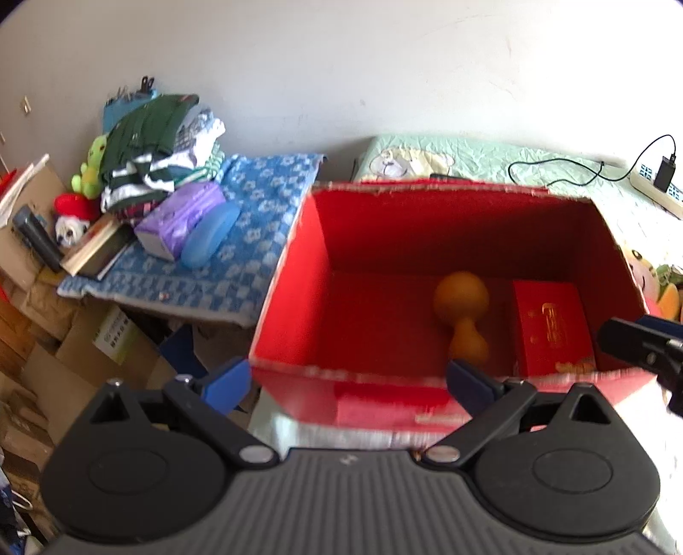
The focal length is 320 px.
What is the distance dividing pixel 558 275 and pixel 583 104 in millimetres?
439

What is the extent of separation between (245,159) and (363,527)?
2.464 ft

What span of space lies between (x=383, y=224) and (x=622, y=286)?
24.3 cm

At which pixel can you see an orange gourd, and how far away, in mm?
(463, 314), 290 mm

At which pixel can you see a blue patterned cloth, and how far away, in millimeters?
(251,204), 545 millimeters

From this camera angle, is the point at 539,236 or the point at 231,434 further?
the point at 539,236

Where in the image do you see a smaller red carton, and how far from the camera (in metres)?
[553,326], 0.260 metres

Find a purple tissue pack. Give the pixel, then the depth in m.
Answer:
(180, 220), 0.461 m

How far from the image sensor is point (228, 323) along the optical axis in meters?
0.39

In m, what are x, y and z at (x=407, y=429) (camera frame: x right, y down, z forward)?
(0.048, 0.122, 0.245)

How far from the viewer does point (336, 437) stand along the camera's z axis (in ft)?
0.88

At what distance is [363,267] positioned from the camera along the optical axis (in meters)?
0.38

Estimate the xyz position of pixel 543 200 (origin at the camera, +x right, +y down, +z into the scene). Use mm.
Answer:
(189, -82, 263)

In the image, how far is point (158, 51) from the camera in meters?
0.52

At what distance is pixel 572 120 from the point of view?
480mm

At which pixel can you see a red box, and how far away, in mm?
(290, 294), 251 mm

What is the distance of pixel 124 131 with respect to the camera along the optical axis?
458mm

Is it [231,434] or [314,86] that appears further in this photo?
[314,86]

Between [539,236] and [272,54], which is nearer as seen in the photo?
[539,236]

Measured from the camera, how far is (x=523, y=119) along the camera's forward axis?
0.52 metres

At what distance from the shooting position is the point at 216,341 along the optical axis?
2.735 feet

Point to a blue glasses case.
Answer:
(211, 238)

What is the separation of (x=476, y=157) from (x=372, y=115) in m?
0.24
